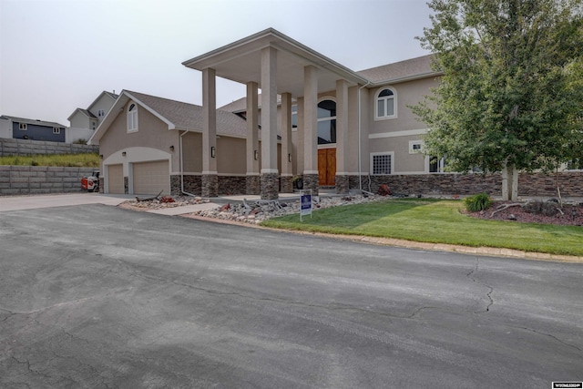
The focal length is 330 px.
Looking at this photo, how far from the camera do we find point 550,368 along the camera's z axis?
2707mm

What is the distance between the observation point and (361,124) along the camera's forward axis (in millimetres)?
19719

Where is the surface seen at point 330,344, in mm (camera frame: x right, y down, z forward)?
(360, 1397, 3107)

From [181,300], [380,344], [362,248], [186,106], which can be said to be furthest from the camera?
[186,106]

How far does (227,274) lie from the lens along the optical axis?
5.29 m

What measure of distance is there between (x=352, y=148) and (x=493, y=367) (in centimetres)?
1719

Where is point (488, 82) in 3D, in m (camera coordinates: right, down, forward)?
(6.09, -3.46, 10.33)

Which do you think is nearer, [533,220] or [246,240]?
[246,240]

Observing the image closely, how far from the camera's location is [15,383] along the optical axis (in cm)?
258

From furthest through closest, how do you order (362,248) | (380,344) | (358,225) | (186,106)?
1. (186,106)
2. (358,225)
3. (362,248)
4. (380,344)

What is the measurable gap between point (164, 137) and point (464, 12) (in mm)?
14979

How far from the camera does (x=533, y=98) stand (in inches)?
410

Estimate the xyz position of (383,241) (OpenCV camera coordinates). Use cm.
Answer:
(211, 108, 763)

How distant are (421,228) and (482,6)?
8075mm

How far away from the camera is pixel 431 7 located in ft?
39.5

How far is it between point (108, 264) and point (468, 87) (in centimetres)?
1133

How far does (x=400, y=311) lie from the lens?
3861 millimetres

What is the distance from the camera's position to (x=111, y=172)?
74.9 feet

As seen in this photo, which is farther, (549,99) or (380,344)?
(549,99)

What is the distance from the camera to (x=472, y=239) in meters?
7.47

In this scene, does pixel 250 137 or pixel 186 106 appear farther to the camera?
pixel 186 106

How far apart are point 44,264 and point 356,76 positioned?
16067 millimetres

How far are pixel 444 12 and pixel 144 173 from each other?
1752cm
